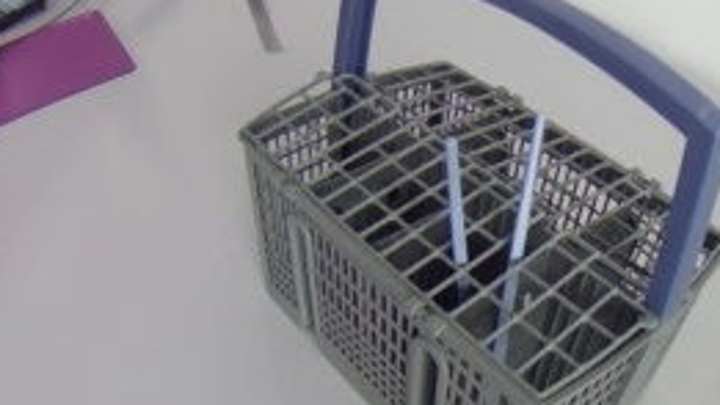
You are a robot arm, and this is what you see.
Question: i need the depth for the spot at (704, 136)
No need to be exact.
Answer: 0.18 metres

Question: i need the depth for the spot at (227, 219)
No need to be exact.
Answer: 0.46 metres

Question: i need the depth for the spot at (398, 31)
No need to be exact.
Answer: 0.73 metres

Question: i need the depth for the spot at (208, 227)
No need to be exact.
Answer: 0.46 metres

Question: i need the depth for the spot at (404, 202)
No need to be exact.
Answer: 0.29 metres

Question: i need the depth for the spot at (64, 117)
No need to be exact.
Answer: 0.59 metres

